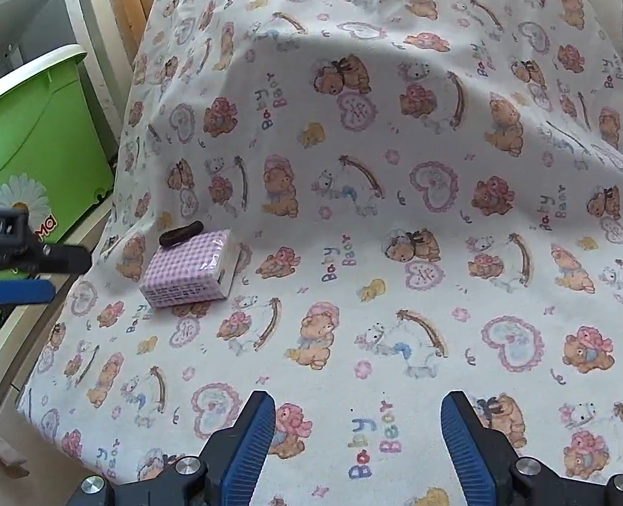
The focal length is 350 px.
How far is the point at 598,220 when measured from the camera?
20.2 centimetres

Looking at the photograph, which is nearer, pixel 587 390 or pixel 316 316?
pixel 587 390

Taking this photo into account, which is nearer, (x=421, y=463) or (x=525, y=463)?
(x=525, y=463)

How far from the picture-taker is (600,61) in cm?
20.9

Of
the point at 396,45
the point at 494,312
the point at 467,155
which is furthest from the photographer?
the point at 467,155

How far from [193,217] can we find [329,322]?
0.17 meters

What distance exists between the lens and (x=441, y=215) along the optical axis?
232 mm

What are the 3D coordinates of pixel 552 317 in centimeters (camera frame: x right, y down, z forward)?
(13.5, 3.2, 15.9)

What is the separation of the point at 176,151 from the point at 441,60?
0.23 meters

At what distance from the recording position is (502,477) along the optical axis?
5.7 centimetres

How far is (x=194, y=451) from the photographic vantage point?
0.16 m

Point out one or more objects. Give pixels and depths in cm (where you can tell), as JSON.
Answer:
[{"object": "pack", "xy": [185, 271], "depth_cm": 24.3}, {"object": "hair tie", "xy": [181, 234]}]

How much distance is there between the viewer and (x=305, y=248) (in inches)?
10.30

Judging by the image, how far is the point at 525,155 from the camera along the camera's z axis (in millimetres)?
196

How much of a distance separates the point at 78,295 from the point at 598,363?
41.5 centimetres

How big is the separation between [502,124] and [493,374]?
15.6 cm

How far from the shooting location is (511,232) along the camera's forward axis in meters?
0.21

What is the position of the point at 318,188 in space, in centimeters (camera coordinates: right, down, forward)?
(0.4, -4.7, 25.0)
